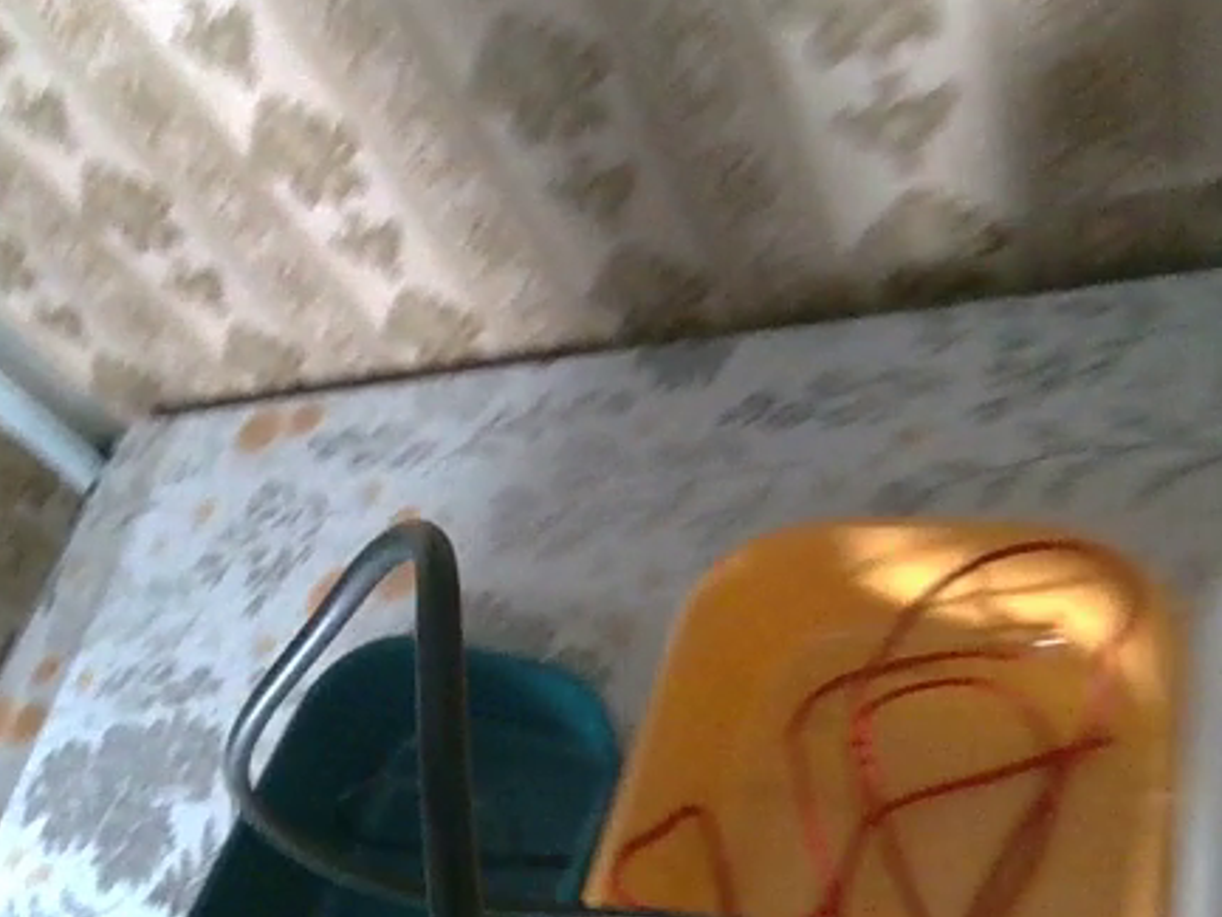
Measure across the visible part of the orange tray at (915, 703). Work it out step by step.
Physical size ≈ 16.3 cm
Edge pixels: (611, 820), (1162, 912)
Apparent size = √((1162 - 611)² + (912 - 820)²) = 559 px
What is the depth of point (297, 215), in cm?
61.7
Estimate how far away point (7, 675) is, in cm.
74.8
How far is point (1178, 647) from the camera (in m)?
0.32
